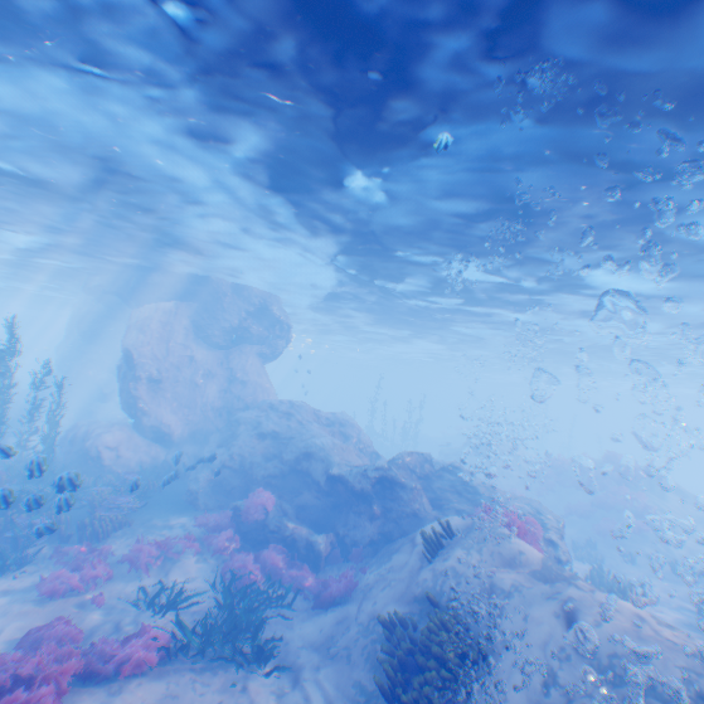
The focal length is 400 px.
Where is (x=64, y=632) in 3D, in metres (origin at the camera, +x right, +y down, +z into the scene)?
(-6.47, 6.34, 9.39)

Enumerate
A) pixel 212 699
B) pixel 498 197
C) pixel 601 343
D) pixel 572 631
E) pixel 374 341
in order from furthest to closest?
pixel 374 341
pixel 601 343
pixel 498 197
pixel 212 699
pixel 572 631

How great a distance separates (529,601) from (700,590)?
12594 millimetres

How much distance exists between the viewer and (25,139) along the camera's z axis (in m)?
12.4

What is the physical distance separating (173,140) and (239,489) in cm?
1374

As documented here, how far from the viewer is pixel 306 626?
11.1 meters

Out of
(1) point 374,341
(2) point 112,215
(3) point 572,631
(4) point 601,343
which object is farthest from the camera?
(1) point 374,341

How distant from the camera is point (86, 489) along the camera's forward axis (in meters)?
18.5

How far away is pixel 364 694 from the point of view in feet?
27.7

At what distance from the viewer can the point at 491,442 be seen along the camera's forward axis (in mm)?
33710

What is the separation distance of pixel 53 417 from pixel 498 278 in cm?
2122

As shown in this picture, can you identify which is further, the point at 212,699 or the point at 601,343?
the point at 601,343

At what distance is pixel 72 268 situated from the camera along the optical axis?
29441 millimetres

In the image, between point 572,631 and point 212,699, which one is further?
point 212,699

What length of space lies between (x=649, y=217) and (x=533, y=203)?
137 inches

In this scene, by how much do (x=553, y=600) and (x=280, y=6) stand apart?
39.5 feet

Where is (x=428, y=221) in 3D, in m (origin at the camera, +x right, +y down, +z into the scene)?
(2.72, -4.63, 14.07)

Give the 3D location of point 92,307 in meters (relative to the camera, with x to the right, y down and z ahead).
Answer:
(-21.79, -3.74, 34.59)

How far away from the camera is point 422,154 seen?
10326 mm

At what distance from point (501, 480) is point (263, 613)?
23.0 m

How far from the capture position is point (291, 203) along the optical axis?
14.2 metres

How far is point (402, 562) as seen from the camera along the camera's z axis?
11.9 m

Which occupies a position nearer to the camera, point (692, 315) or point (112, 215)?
point (112, 215)
